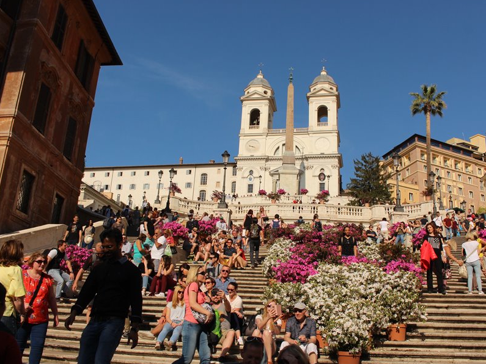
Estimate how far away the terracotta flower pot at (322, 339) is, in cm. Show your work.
Endpoints: (316, 329), (324, 348)
Actual size ≈ 40.8 cm
Apparent size = √((324 - 316)² + (348 - 329)²) = 21 px
Focal length ≈ 440 px
Distance = focal length · actual size / apparent size = 440 · 40.8 / 21 = 854.9 cm
